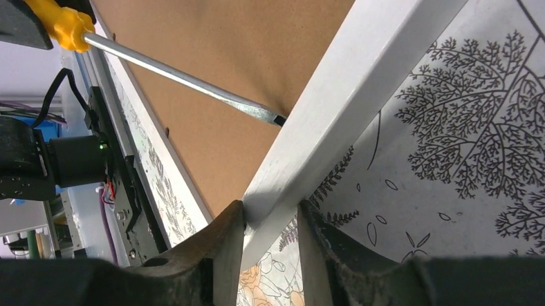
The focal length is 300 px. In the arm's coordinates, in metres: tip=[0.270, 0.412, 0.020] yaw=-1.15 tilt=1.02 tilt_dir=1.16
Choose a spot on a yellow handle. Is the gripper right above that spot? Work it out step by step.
Yellow handle: pixel (67, 23)
Spot straight below the gripper: (291, 200)
Offset right in the image ~ -0.043 m
Offset up in the image ~ 0.082 m
Image right, in the arm's axes = (cos(yaw), sin(yaw)) = (cos(-1.15), sin(-1.15)) = (0.408, -0.913)
Image up, in the arm's axes = (-sin(yaw), cos(yaw)) = (0.913, 0.408)
Move = offset right * image right + offset up * image up = -0.043 * (0.408, -0.913) + 0.082 * (0.913, 0.408) = (0.057, 0.073) m
Target = tip + move = (0.270, 0.412) + (0.057, 0.073) = (0.327, 0.485) m
Length of the move = sqrt(0.057**2 + 0.073**2) = 0.093 m
Lined up (within 0.02 m)? 0.093 >= 0.02, so no
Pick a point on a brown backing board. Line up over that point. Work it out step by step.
Brown backing board: pixel (248, 44)
Spot straight below the gripper: (291, 200)
Offset right in the image ~ -0.015 m
Offset up in the image ~ 0.078 m
Image right, in the arm's axes = (cos(yaw), sin(yaw)) = (cos(-1.15), sin(-1.15)) = (0.408, -0.913)
Image up, in the arm's axes = (-sin(yaw), cos(yaw)) = (0.913, 0.408)
Move = offset right * image right + offset up * image up = -0.015 * (0.408, -0.913) + 0.078 * (0.913, 0.408) = (0.065, 0.046) m
Target = tip + move = (0.270, 0.412) + (0.065, 0.046) = (0.335, 0.458) m
Length of the move = sqrt(0.065**2 + 0.046**2) = 0.080 m
Lined up before moving (within 0.02 m)? 0.080 >= 0.02, so no
